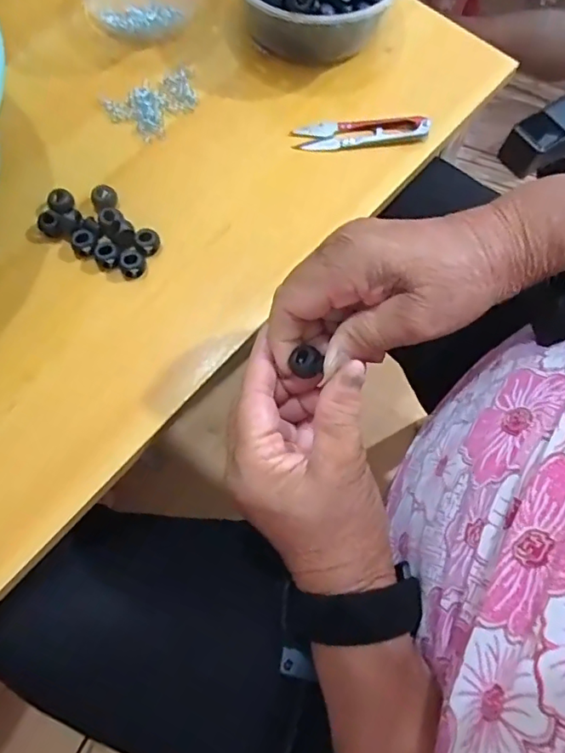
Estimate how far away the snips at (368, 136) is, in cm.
40.8
